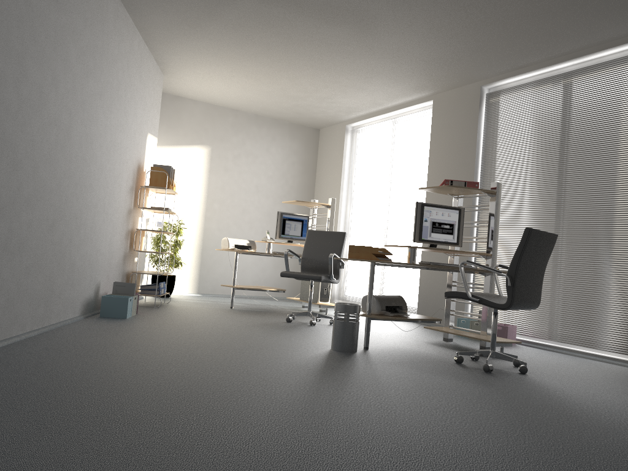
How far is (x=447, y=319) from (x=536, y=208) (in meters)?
1.55

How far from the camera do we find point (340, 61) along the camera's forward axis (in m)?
6.25

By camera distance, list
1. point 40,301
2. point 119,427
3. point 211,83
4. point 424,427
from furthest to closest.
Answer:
point 211,83
point 40,301
point 424,427
point 119,427

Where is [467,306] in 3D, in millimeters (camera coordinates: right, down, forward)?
(1804, 832, 6386)

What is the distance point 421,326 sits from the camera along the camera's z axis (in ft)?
21.7

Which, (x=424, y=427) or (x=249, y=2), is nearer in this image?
(x=424, y=427)

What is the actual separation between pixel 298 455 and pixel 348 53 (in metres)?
4.94

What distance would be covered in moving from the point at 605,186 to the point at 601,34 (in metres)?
1.40

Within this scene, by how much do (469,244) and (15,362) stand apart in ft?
16.1

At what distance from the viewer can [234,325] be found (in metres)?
5.21

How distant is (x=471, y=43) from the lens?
215 inches

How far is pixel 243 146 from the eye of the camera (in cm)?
879

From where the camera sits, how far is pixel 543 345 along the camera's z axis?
544 cm

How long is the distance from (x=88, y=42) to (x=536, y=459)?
431cm

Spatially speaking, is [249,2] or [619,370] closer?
[619,370]

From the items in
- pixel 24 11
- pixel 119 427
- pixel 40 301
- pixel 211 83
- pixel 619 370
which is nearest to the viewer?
pixel 119 427

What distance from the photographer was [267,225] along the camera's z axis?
9.02 m

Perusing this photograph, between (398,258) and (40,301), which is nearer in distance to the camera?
(40,301)

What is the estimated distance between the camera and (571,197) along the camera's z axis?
5414 mm

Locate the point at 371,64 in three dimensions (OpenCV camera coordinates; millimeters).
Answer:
(659, -1969, 6246)

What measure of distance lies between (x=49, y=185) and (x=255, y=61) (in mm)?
3301

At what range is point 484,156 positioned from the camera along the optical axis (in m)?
6.43

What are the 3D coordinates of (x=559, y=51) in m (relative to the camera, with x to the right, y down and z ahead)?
(2.47, -1.85, 5.47)
